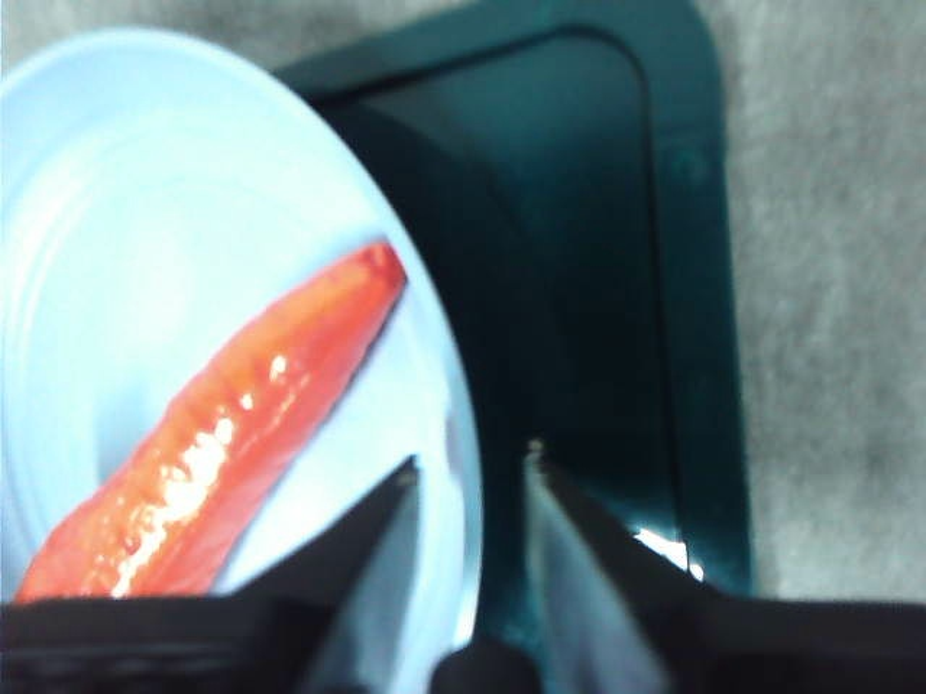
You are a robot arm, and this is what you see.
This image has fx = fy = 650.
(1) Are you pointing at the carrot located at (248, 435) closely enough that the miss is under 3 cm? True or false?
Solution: False
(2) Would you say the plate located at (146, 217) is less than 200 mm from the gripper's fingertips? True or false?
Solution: True
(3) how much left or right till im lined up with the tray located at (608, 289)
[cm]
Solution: Approximately 2.6 cm to the right.
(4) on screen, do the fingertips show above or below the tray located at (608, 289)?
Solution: The fingertips appear below the tray located at (608, 289) in the image.
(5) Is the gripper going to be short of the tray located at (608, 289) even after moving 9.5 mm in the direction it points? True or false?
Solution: True
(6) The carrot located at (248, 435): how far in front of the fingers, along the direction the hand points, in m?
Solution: Roughly 0.023 m.
